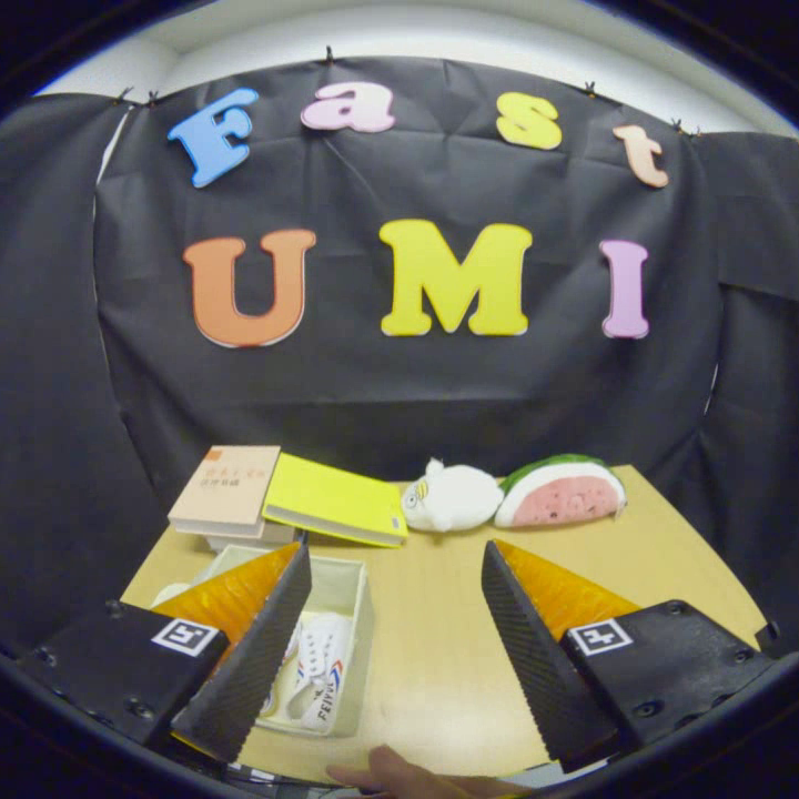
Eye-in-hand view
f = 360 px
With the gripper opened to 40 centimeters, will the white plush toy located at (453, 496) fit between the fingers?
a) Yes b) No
a
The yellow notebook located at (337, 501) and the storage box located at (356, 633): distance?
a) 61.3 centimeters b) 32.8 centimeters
b
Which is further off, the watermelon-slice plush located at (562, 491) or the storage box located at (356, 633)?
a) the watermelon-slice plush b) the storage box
a
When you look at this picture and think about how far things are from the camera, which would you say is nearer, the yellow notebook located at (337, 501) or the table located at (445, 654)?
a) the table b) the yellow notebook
a
